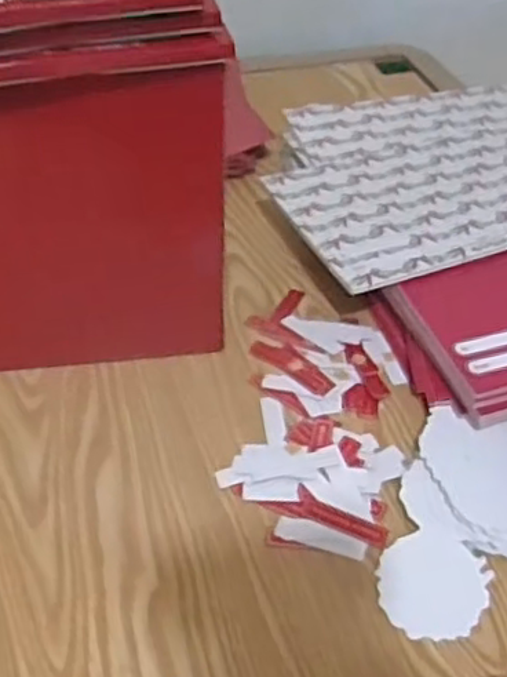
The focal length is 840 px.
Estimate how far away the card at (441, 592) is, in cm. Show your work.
Edges: (375, 575), (493, 575)
Actual size ≈ 7.2 cm
Apparent size = 493 - 375 = 118 px
Depth = focal length * actual size / apparent size = 840 * 7.2 / 118 = 51.3 cm
